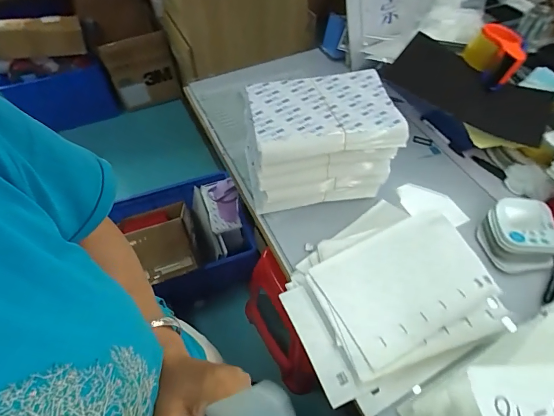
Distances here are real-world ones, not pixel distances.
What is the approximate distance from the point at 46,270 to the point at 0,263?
2.8 cm

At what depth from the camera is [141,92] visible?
1683 mm

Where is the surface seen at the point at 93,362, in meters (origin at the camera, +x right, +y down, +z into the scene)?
(-0.114, 0.095, 0.215)

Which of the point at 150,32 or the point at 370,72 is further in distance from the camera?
the point at 150,32

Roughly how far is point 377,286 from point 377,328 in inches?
2.49

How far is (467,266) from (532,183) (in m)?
0.256

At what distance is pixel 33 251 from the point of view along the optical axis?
21.0 cm

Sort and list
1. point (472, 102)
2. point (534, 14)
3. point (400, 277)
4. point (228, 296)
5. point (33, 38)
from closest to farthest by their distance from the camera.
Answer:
point (400, 277) < point (472, 102) < point (534, 14) < point (228, 296) < point (33, 38)

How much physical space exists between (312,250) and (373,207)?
0.472ft

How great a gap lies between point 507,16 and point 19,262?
4.178ft

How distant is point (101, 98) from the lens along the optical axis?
163.7cm

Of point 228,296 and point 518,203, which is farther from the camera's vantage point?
point 228,296

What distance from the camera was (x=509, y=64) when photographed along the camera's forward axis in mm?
693

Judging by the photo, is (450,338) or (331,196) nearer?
(450,338)

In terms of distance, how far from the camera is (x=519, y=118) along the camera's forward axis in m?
0.701

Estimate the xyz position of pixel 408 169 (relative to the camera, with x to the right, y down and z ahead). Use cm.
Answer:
(27.9, -8.2, 75.4)

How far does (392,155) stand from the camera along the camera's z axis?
1.861 ft

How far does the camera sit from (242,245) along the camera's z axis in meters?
1.325

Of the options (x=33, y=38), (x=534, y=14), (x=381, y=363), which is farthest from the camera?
(x=33, y=38)

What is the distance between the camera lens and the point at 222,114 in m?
0.793

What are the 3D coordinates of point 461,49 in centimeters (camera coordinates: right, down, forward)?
(39.8, -34.0, 77.0)

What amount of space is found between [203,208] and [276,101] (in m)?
0.826

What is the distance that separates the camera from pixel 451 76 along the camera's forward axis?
0.751 metres
